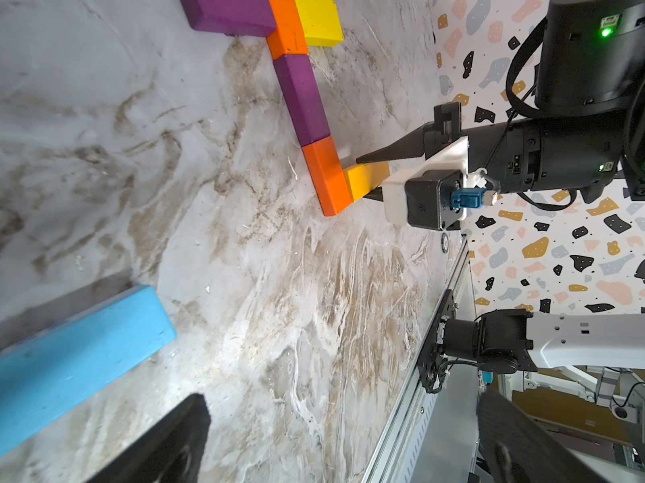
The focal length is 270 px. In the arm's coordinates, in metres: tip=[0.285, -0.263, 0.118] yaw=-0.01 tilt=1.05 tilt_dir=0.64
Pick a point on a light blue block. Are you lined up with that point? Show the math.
Light blue block: pixel (57, 355)
Where the gripper would land if lowered straight down: (195, 354)
Offset right in the picture ≈ -0.058 m
Offset up in the picture ≈ 0.014 m
Picture right, in the arm's axes = (cos(yaw), sin(yaw)) = (cos(-0.01), sin(-0.01)) = (1.000, -0.010)
Picture up, in the arm's axes = (-sin(yaw), cos(yaw)) = (0.010, 1.000)
Move = offset right × picture right + offset up × picture up = -0.058 × (1.000, -0.010) + 0.014 × (0.010, 1.000) = (-0.058, 0.015) m
Target = tip + move = (0.285, -0.263) + (-0.058, 0.015) = (0.227, -0.248) m
Distance to move = √((-0.058)² + 0.015²) = 0.060 m
Lined up (within 0.02 m)? 0.060 ≥ 0.02, so no
